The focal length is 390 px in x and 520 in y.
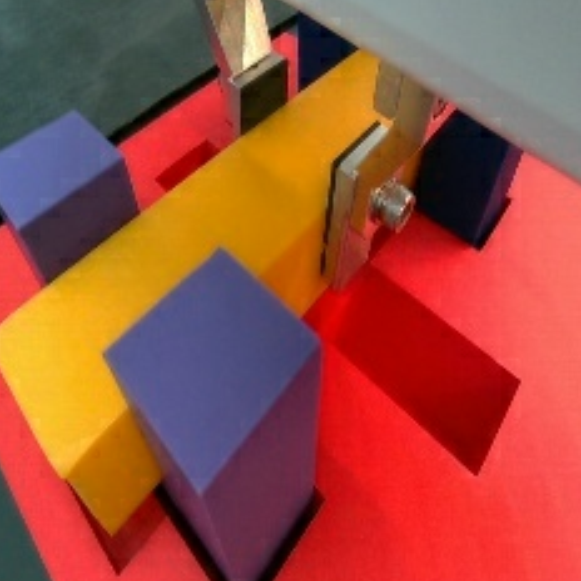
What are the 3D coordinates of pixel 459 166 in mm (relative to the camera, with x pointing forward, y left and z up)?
(153, -65, 36)

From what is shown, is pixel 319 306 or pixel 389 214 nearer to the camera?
pixel 389 214

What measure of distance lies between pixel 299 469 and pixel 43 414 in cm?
5.7

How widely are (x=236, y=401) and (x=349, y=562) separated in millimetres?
62

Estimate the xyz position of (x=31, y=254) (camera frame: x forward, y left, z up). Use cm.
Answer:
(9.7, 6.6, 0.7)

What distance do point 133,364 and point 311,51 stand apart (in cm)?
17.2

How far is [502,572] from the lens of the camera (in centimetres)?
10.5

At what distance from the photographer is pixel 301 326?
73 millimetres

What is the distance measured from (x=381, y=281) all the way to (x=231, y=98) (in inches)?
3.09

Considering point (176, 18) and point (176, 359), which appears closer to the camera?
point (176, 359)

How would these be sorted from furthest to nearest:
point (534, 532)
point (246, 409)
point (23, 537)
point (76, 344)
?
point (23, 537) > point (534, 532) > point (76, 344) > point (246, 409)

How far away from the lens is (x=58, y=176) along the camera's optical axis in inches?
3.98

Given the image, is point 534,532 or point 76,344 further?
point 534,532

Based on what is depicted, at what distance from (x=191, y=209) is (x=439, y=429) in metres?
0.13

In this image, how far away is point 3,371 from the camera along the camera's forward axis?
86 millimetres

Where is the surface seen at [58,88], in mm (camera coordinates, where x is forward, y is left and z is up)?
(275, 167, 109)

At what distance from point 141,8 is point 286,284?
282 millimetres

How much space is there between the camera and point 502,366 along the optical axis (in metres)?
0.14

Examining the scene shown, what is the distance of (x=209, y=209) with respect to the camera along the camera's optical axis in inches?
4.53

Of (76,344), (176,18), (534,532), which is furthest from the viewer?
(176,18)

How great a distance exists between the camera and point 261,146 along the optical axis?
131 mm

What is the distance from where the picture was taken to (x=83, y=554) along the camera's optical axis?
0.10 m

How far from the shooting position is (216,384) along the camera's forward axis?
6.9 cm
